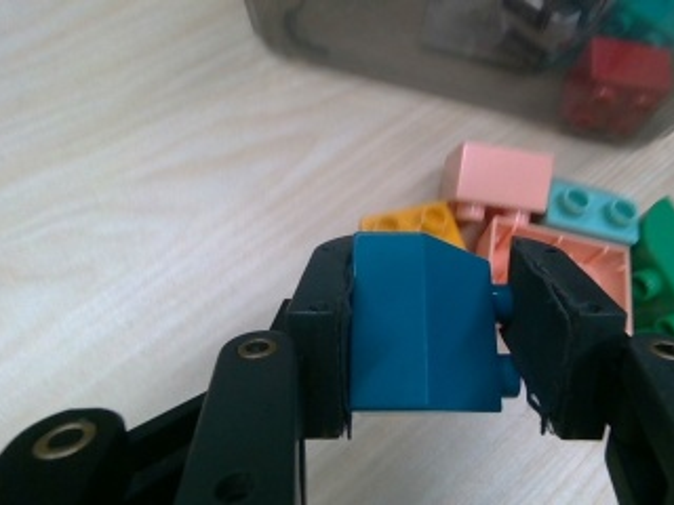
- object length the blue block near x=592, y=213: 2.9 cm
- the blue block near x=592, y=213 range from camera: 15.4 cm
